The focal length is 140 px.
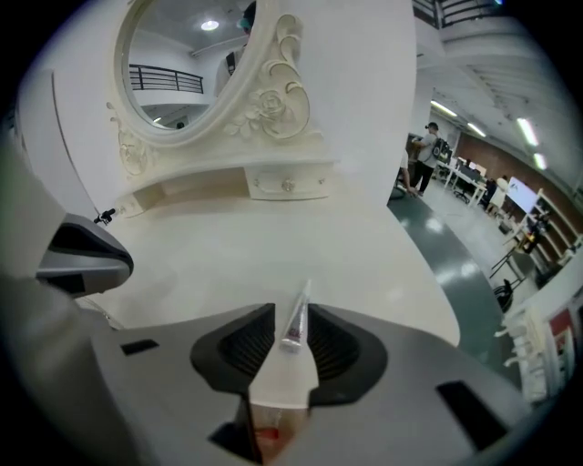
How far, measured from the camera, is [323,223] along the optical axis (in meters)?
0.228

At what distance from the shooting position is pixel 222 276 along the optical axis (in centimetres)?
16.0

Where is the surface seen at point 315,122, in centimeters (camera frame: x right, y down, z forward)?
(5.4, -27.4, 27.4)

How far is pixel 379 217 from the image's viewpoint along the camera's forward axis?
0.785 ft

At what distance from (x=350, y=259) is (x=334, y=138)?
323 millimetres

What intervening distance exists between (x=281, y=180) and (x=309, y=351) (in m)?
0.260

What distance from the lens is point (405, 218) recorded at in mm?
1583

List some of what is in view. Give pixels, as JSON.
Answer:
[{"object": "mirror", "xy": [182, 63]}, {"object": "slim clear tube", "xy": [297, 315]}]

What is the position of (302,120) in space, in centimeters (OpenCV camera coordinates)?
(2.2, -26.5, 26.0)

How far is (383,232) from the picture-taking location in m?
0.207

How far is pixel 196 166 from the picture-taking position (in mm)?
235

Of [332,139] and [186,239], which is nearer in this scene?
[186,239]

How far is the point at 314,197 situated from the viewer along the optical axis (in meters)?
0.282

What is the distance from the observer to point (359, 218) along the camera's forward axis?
236mm

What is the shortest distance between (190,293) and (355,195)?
1.185 ft

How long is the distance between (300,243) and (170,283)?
0.637 feet

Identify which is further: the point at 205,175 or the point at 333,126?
the point at 205,175

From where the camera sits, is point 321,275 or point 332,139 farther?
point 332,139
